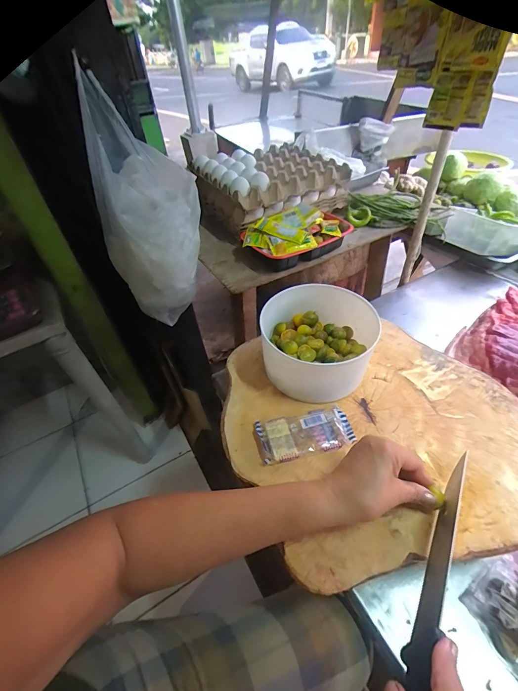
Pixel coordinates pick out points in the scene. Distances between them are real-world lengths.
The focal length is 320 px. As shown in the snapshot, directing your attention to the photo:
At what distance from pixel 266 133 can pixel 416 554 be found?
2.196 metres

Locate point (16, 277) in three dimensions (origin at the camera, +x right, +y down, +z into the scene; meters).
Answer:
(-0.566, -0.160, 0.748)

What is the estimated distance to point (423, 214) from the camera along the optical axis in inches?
27.52

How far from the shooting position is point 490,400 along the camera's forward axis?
462 mm

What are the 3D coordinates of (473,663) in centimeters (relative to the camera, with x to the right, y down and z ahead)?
(22.9, 33.9, 34.3)

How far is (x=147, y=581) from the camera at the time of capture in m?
0.296

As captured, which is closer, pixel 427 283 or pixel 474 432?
pixel 474 432

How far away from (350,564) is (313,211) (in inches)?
23.00

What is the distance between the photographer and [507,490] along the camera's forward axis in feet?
1.233

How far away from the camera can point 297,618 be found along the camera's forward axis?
38.5 cm

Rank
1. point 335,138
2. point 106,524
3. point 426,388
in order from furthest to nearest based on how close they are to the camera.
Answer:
point 335,138 > point 426,388 > point 106,524

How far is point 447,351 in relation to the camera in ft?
2.075

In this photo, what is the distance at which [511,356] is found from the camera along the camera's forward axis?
1.832 feet

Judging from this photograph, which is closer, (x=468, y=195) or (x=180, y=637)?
(x=180, y=637)

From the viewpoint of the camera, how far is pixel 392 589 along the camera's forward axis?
39.1 cm

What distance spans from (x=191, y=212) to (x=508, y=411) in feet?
2.034

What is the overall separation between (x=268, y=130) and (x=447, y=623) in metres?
2.241

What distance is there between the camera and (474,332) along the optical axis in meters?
0.626

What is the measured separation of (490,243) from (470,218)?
8.0 cm

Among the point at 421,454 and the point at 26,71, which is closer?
the point at 421,454

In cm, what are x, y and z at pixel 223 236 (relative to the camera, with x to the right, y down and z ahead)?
(-8.4, -25.6, 75.3)

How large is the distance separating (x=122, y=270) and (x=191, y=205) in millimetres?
224

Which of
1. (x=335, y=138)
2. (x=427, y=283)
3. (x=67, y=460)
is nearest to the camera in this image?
(x=427, y=283)
